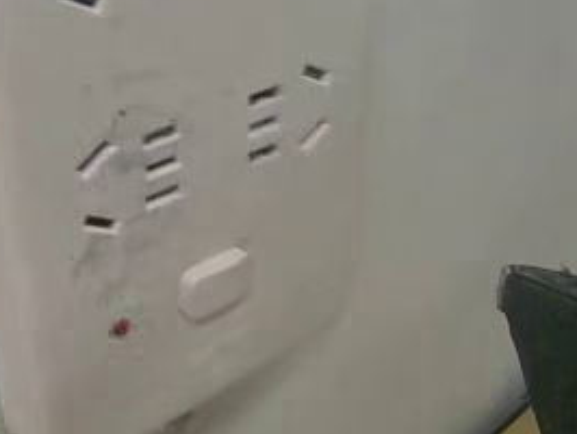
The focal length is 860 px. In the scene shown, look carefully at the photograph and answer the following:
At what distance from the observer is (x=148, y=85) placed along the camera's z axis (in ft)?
0.427

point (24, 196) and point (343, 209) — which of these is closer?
point (24, 196)

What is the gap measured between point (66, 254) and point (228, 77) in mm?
40

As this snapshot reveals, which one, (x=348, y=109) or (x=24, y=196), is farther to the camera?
(x=348, y=109)

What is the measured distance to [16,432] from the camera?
155 millimetres

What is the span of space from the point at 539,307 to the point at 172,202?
65mm

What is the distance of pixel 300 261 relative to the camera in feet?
0.591

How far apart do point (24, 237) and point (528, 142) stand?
0.607 ft

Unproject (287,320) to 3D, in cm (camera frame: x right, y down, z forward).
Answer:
(-0.1, 2.3, 18.8)

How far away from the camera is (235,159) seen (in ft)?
0.495

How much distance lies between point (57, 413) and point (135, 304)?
0.079 feet

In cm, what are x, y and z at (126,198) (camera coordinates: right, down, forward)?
(-2.6, -0.3, 13.7)

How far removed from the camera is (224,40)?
0.450ft

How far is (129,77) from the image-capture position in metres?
0.127

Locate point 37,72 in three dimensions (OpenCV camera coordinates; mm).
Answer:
(-35, -20, 116)

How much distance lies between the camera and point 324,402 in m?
0.253

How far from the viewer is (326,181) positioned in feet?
0.570

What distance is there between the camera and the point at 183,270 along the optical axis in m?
0.153

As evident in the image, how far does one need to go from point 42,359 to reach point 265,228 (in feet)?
0.164

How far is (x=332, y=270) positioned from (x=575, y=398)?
0.101 meters
